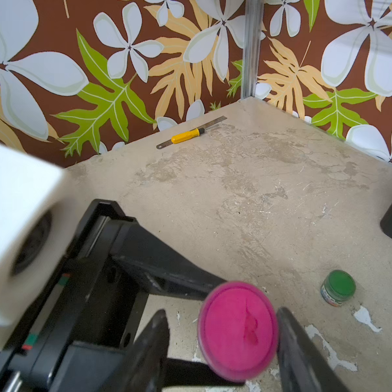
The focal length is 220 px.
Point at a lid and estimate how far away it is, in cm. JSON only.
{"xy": [238, 330], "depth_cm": 8.7}
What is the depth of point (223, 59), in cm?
66.2
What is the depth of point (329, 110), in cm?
59.0
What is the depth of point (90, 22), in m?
0.434
